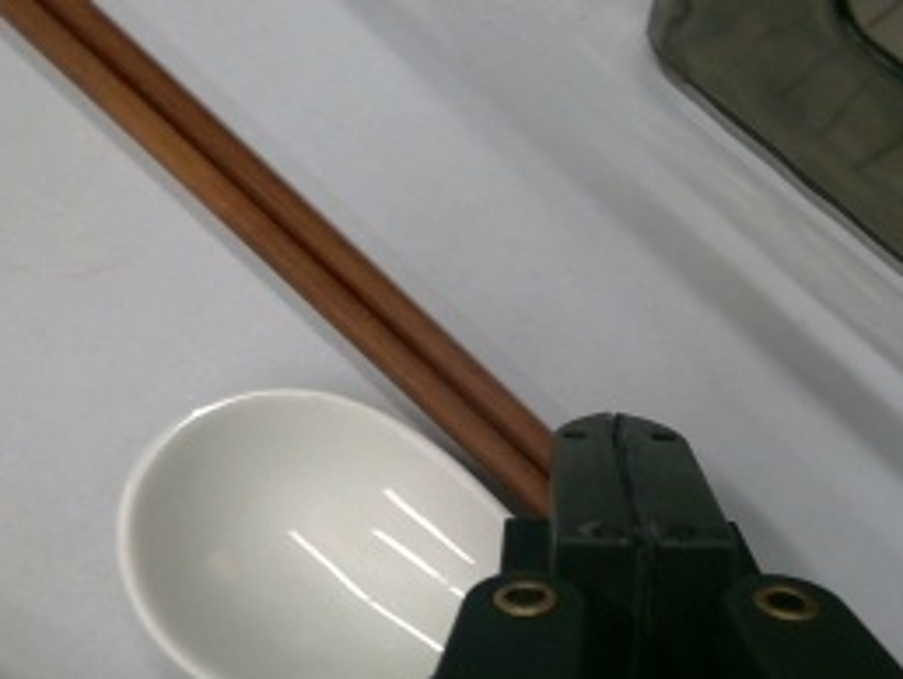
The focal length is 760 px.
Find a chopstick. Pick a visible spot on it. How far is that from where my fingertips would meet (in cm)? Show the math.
Where the fingertips would meet: at (595, 464), depth ≈ 11.2 cm
Chopstick: at (78, 43), depth ≈ 14.9 cm
Forward = object depth - fingertip depth = 14.9 - 11.2 = 3.7 cm
Right of the fingertips ≈ -9.9 cm
Down from the fingertips ≈ -8.1 cm
Distance = √(forward² + right² + down²) = √(3.7² + (-9.9)² + (-8.1)²) = 13.3 cm
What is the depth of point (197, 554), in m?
0.114
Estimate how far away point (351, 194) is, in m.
0.138
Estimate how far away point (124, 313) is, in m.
0.129
